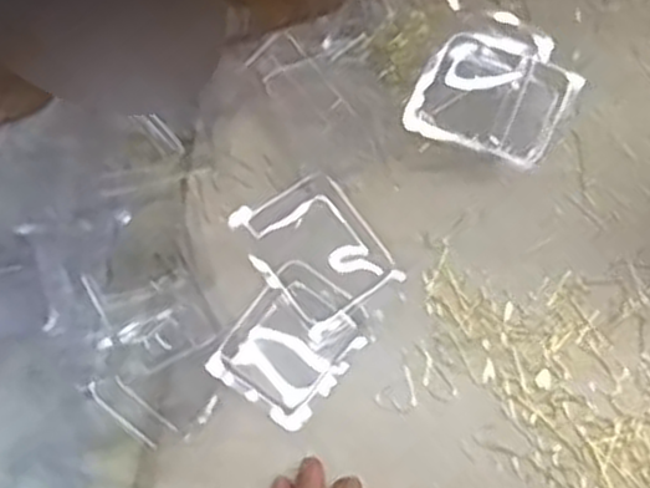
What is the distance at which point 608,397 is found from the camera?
575mm

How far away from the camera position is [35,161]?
61.5cm

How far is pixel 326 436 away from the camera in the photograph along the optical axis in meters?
0.56

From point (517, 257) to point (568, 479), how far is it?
0.14 m

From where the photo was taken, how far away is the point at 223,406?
56.6 centimetres

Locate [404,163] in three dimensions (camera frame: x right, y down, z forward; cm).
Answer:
(5.1, -5.1, 62.2)

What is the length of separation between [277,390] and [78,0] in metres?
0.28

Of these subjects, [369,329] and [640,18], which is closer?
[369,329]

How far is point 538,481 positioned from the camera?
0.56 meters

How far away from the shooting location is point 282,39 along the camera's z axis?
24.67 inches

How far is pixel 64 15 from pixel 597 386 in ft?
1.34

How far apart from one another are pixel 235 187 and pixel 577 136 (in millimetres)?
223

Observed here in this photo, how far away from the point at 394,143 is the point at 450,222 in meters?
0.06

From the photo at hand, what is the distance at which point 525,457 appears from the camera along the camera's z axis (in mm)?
560

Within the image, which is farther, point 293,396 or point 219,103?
point 219,103

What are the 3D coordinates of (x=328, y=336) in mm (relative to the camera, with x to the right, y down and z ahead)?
(2, 55, 578)

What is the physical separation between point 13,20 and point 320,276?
26.0cm

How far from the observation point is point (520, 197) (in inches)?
24.44

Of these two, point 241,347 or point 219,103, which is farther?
point 219,103

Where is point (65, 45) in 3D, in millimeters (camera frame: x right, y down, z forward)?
(-170, -130, 630)

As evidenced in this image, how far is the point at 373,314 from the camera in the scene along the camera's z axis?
22.91 inches
